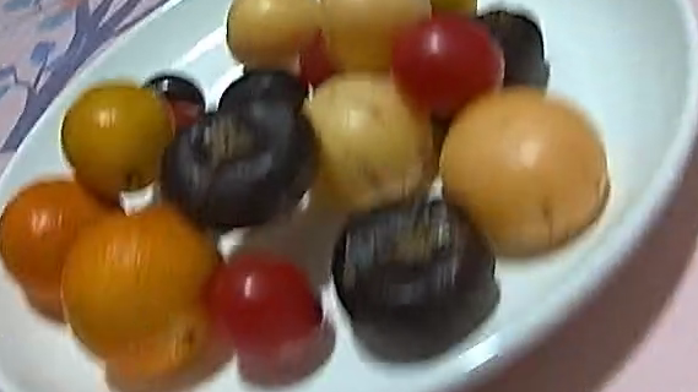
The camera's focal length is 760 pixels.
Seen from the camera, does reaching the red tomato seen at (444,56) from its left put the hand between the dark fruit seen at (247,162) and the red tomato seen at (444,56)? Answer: yes
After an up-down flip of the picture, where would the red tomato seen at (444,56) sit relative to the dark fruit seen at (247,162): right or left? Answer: right
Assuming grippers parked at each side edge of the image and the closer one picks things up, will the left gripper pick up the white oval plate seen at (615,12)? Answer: no
